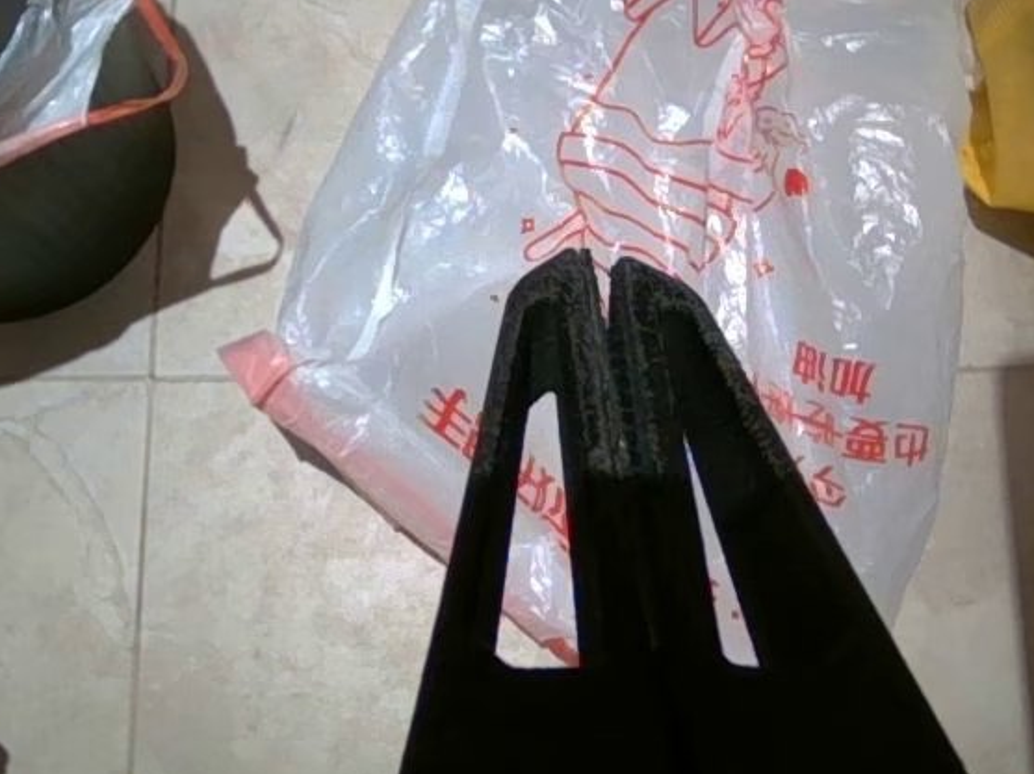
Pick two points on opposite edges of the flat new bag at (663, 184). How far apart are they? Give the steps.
Actual size ≈ 32.8 cm
Edge pixels: (396, 38), (958, 345)
Apparent size = √((958 - 396)² + (345 - 38)²) = 640 px
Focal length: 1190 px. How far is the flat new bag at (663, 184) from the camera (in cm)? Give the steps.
Distance = focal length × actual size / apparent size = 1190 × 32.8 / 640 = 61.0 cm
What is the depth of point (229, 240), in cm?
69.5
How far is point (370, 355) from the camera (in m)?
0.589
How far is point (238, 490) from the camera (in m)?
0.666
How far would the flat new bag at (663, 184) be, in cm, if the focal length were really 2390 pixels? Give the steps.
Distance = focal length × actual size / apparent size = 2390 × 32.8 / 640 = 122.5 cm
